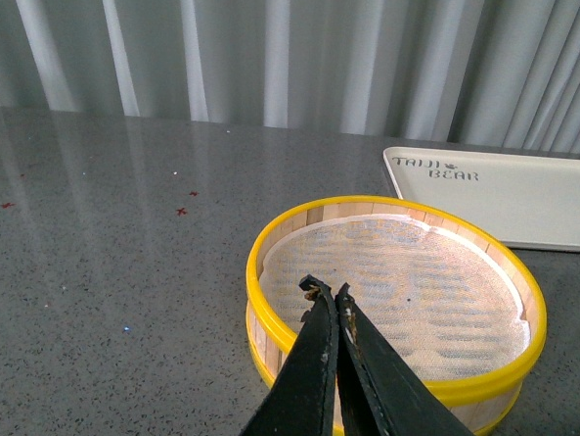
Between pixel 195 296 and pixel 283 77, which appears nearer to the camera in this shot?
pixel 195 296

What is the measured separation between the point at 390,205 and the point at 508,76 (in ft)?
1.445

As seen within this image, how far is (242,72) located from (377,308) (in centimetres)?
56.4

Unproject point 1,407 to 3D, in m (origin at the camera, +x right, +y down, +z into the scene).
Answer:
(-0.191, 0.125, 0.255)

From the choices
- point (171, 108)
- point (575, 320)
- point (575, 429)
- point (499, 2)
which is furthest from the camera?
point (171, 108)

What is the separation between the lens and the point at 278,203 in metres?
0.503

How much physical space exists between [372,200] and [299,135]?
372 mm

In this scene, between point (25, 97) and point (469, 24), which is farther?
point (25, 97)

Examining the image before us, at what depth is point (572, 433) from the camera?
259 millimetres

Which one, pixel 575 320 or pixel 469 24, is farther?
pixel 469 24

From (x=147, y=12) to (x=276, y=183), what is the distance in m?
0.413

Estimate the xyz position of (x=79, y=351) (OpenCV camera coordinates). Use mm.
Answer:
(-161, 102, 296)

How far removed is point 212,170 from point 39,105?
498 millimetres

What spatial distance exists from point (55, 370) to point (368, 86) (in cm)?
61.7

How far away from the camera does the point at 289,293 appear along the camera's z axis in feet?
1.045

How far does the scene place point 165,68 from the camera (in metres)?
0.740

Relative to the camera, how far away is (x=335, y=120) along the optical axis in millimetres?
757

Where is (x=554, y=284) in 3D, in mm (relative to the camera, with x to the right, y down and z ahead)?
(270, 68, 393)

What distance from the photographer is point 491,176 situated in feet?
2.015

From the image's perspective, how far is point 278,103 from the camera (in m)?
0.727

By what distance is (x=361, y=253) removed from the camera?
0.370 metres

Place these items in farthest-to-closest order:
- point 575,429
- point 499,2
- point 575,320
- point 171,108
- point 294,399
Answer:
point 171,108 → point 499,2 → point 575,320 → point 575,429 → point 294,399

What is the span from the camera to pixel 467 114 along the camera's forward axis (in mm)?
732
